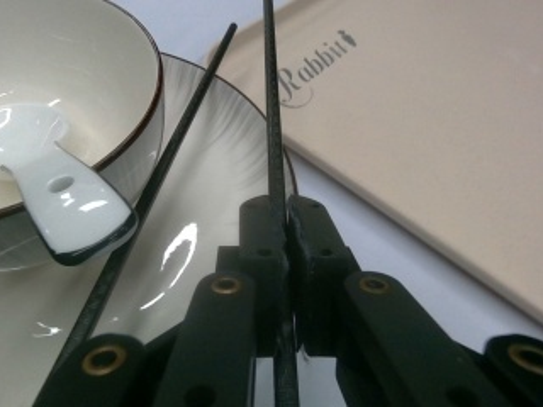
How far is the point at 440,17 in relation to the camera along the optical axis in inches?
12.63

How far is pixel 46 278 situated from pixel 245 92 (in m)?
0.151

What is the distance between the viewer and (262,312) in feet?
0.251

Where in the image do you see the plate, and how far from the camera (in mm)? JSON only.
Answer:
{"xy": [224, 170], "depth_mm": 182}

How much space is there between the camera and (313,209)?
3.89 inches

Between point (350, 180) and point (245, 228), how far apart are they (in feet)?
0.389

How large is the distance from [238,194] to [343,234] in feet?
0.187

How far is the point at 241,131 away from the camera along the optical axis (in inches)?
7.20

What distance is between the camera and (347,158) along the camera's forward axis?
214 millimetres

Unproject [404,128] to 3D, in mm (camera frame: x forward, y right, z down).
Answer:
(236, 83, -47)

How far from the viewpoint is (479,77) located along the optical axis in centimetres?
28.3

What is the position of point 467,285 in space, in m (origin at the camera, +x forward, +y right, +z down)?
(0.186, 0.095, 0.040)

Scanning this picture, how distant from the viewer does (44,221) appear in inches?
2.82

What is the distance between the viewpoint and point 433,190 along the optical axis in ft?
0.698

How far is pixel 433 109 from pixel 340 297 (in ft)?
0.717

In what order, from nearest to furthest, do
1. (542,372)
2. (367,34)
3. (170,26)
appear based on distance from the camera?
(542,372) < (170,26) < (367,34)

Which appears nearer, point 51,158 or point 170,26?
point 51,158

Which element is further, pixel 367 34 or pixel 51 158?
pixel 367 34
